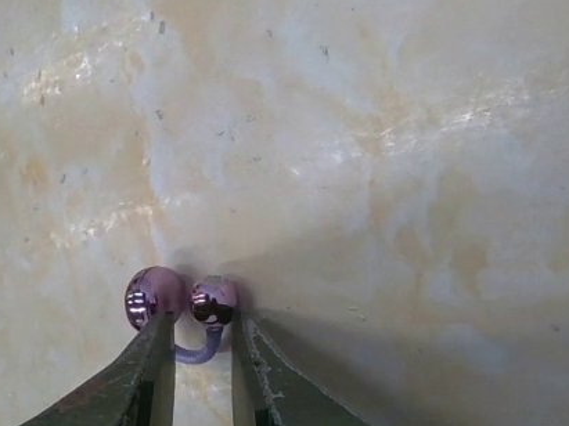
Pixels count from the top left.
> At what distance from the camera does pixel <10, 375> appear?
21.5 centimeters
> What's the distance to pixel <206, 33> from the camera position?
14.9 centimeters
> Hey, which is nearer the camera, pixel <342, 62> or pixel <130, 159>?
pixel <342, 62>
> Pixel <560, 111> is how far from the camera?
11.0 centimeters
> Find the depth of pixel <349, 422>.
8.3 centimeters
